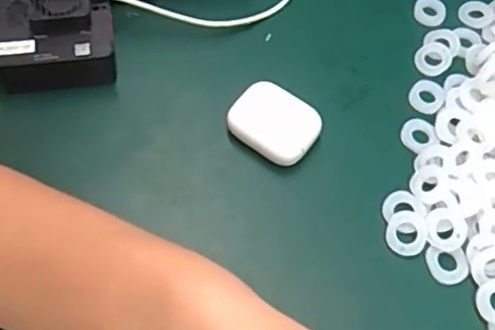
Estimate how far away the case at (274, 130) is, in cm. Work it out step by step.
Endpoints: (237, 98), (311, 148)
Physical size ~ 6.0 cm
Apparent size = sqrt((311 - 237)**2 + (148 - 98)**2) = 89 px
Focal length ~ 630 px
Depth = focal length * physical size / apparent size = 630 * 6.0 / 89 = 42.5 cm
